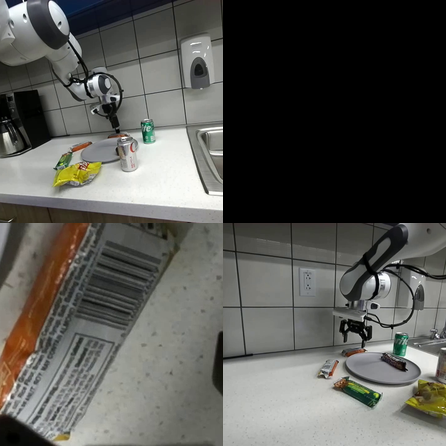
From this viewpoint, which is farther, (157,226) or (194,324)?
(194,324)

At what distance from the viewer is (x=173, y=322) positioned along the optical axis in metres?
0.222

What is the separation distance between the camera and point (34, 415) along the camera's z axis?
192 millimetres

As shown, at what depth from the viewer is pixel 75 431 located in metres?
0.239

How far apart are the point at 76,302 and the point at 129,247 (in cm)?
2.9

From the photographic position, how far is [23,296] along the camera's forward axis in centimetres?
19.2

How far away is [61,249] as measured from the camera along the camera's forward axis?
6.65 inches

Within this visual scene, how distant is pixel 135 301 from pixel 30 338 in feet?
0.147

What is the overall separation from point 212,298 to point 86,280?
7.6 cm

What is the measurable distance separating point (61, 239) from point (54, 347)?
4.3cm

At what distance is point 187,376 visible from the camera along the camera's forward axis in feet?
0.793

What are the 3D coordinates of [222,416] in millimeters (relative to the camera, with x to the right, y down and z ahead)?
(58, 44, 262)

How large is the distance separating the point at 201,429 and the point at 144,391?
46 millimetres

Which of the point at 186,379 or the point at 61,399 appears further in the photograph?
the point at 186,379

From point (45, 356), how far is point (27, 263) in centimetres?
4.1

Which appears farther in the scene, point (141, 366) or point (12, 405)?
point (141, 366)

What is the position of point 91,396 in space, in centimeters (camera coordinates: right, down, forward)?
(-0.9, 2.7, 19.7)

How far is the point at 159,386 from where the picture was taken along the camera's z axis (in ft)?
0.786

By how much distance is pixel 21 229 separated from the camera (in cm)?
17.6

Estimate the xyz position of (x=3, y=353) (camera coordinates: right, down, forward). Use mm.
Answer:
(-48, 9, 195)

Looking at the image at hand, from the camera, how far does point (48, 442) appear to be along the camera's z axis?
0.292 ft
